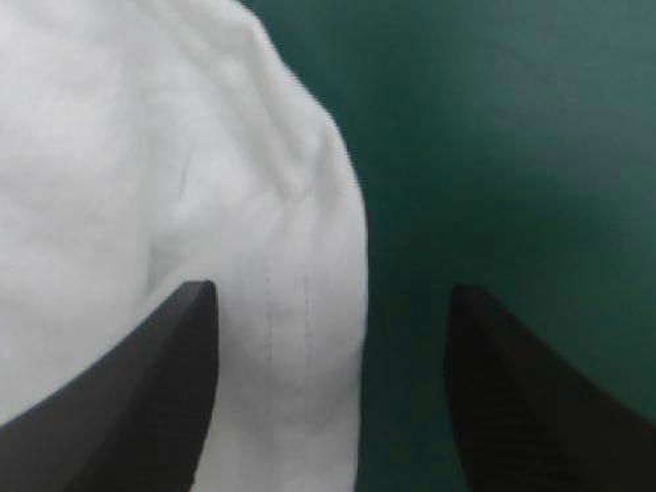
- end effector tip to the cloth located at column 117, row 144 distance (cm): 6
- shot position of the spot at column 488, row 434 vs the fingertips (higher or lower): lower
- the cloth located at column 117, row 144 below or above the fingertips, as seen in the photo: above
